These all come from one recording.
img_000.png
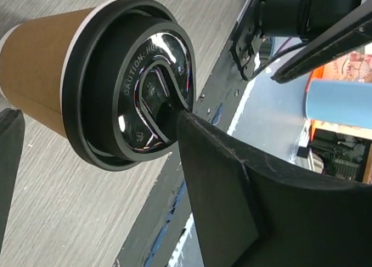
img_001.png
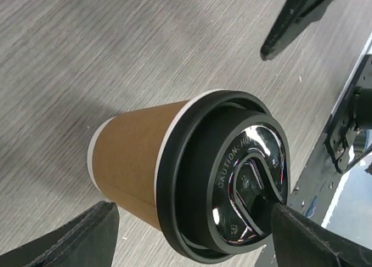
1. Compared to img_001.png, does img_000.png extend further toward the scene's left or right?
Right.
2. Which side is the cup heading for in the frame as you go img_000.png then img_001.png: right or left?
Right.
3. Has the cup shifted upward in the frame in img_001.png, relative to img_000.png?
No.
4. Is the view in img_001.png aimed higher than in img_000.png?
Yes.
